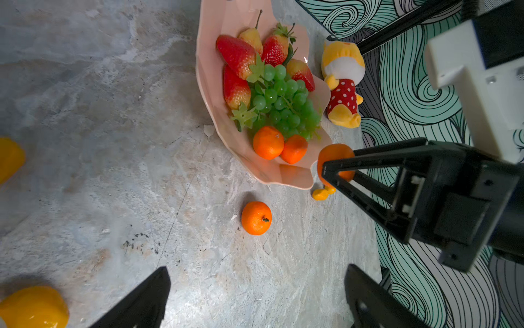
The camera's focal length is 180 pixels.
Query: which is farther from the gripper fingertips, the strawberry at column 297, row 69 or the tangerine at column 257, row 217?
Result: the strawberry
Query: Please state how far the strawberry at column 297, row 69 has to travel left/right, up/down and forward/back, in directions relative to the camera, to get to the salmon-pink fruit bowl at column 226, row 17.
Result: 98 millimeters to the left / 26 millimeters up / 62 millimeters back
